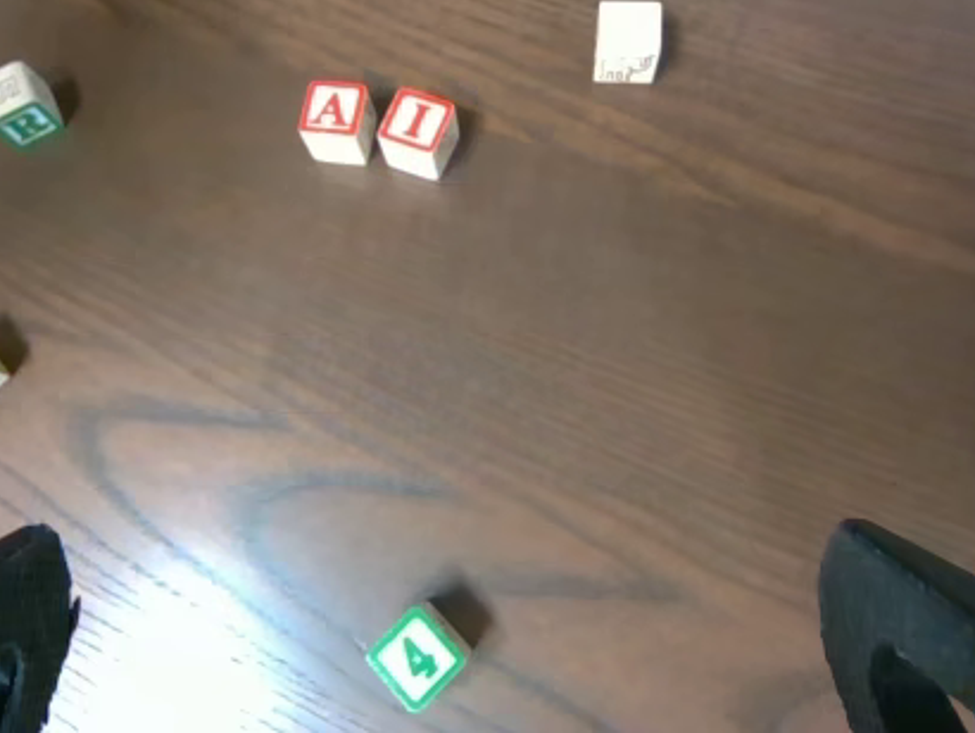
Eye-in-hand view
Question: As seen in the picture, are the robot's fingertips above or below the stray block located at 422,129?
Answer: Below

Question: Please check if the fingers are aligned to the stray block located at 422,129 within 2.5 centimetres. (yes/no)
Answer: Yes

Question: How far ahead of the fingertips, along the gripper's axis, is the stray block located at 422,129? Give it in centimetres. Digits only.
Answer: 30.1

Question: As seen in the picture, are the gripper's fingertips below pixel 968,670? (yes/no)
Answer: No

